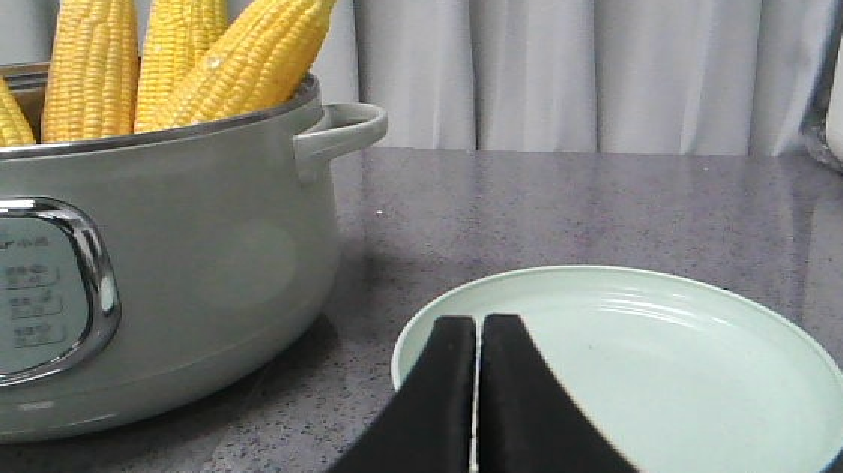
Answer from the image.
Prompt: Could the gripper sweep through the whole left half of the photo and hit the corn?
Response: Yes.

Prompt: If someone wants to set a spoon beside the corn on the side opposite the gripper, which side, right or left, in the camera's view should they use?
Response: Left.

